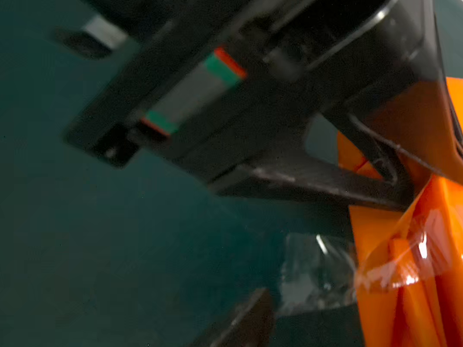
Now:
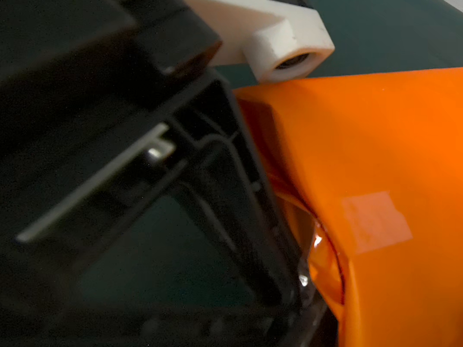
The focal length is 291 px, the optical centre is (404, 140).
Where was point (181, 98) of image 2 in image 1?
moved
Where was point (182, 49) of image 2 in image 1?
moved
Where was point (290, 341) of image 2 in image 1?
on the gripper
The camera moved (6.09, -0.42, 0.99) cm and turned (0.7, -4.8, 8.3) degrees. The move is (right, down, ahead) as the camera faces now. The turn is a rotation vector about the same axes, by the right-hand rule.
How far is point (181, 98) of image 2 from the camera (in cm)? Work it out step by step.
In image 1: it moved, so can't triangulate
Estimated depth ~ 7.9 cm
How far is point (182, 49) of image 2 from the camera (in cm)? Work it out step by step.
In image 1: it moved, so can't triangulate
Estimated depth ~ 7.7 cm
